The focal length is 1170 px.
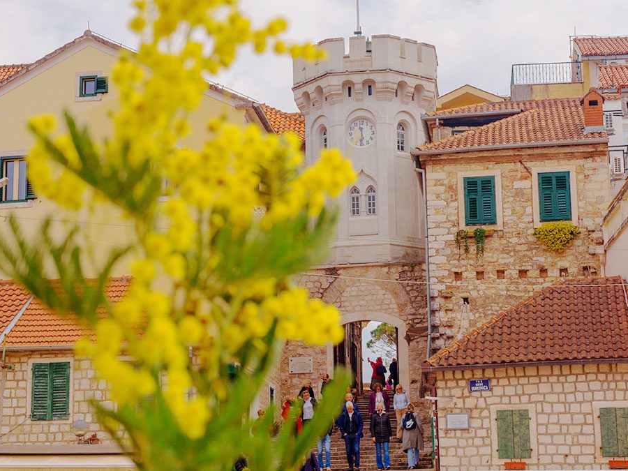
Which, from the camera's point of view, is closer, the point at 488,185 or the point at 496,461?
the point at 496,461

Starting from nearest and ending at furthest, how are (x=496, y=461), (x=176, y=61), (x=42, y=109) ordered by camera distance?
(x=176, y=61) < (x=496, y=461) < (x=42, y=109)

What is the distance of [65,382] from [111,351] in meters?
21.0

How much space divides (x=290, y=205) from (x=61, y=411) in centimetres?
2060

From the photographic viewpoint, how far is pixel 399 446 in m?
26.5

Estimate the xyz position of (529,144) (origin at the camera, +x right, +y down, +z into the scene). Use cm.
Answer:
(564, -239, 3044)

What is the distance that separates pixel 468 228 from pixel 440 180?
1.49 metres

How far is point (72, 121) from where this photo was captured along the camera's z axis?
6.24 m

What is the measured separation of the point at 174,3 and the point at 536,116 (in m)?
28.2

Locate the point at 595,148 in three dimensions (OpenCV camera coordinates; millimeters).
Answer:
(7353, -2278, 30432)

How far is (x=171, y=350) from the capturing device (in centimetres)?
530

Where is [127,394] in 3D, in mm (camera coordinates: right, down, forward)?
(-869, 741, 5444)

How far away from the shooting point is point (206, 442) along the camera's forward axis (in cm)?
575

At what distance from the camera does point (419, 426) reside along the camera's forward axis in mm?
23876

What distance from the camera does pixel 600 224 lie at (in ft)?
99.8

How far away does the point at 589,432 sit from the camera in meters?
23.6

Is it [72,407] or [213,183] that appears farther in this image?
[72,407]

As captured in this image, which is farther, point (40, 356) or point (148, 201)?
point (40, 356)

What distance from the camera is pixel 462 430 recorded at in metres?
24.1

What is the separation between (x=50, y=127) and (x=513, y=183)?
2532 cm

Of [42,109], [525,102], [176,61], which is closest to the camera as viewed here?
[176,61]

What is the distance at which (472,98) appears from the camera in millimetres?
43709

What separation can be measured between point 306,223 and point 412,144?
30324 millimetres
